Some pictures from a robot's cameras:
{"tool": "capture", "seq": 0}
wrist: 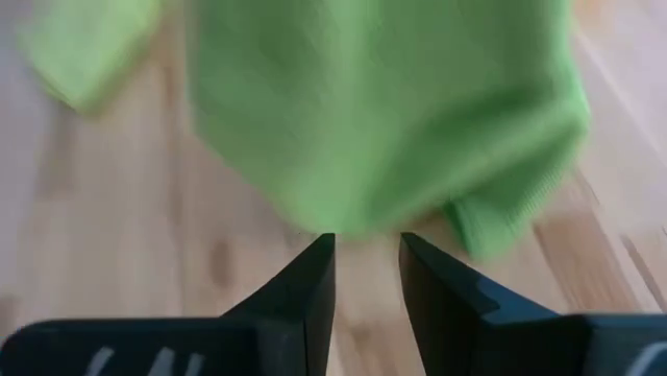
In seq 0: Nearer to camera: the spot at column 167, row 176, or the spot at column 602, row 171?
spot at column 602, row 171
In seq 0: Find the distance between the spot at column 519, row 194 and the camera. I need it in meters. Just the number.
0.182
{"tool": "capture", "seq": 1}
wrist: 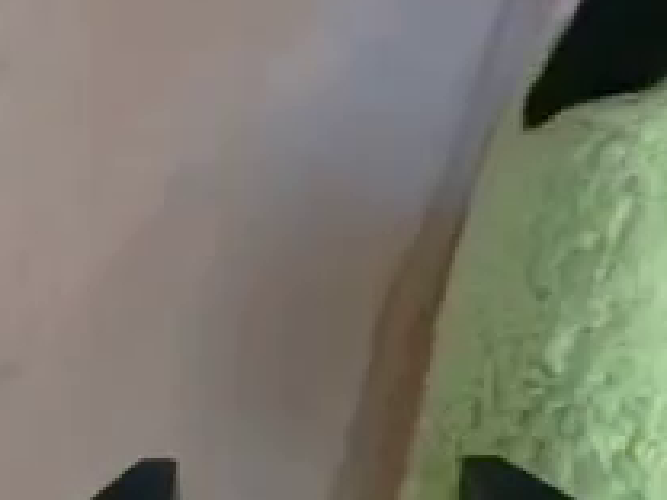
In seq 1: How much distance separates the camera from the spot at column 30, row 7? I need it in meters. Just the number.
0.187
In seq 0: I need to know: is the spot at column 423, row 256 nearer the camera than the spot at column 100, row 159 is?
Yes
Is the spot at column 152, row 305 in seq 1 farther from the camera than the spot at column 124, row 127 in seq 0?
No
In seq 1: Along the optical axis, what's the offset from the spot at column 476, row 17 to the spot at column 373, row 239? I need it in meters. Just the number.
-0.037
